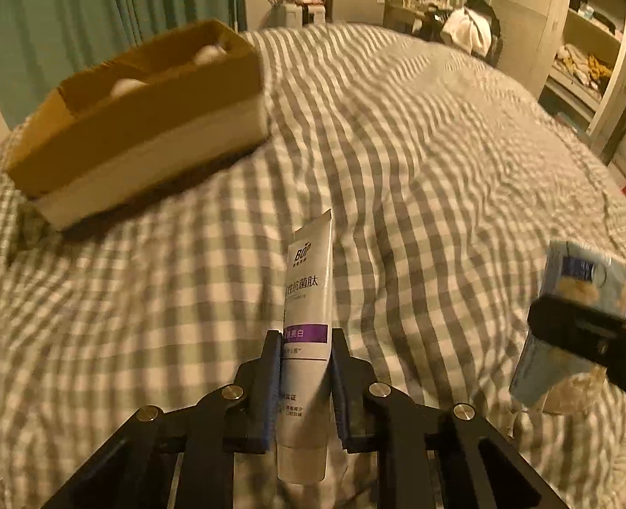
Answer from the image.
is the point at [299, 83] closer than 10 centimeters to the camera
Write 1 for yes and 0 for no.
0

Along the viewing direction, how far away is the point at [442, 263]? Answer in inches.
Around 6.8 inches

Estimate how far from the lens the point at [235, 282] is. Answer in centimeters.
Around 14.6 centimeters

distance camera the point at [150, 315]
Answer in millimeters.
Around 134 millimeters

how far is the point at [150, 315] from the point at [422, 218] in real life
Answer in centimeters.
Around 18.8 centimeters

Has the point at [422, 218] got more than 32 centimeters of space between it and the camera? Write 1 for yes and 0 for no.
0

